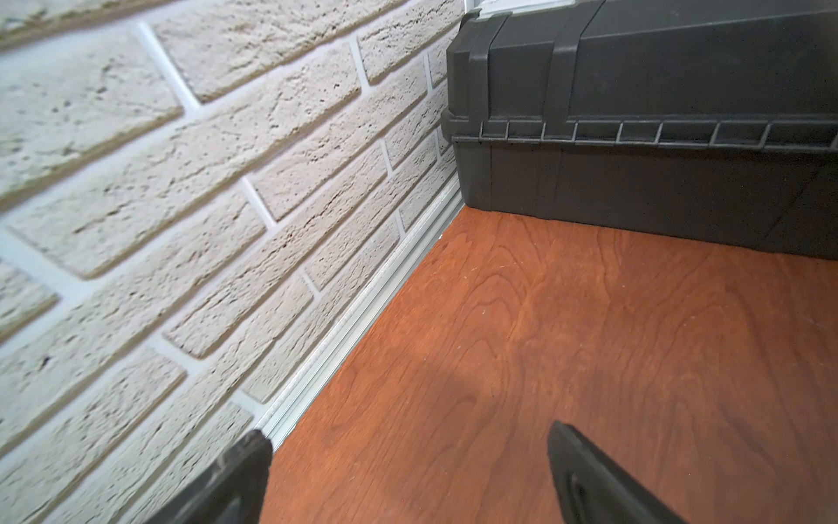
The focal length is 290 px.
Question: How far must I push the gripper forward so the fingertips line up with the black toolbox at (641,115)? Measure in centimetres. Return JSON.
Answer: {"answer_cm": 19.6}

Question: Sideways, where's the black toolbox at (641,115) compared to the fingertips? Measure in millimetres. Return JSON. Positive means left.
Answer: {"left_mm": -181}

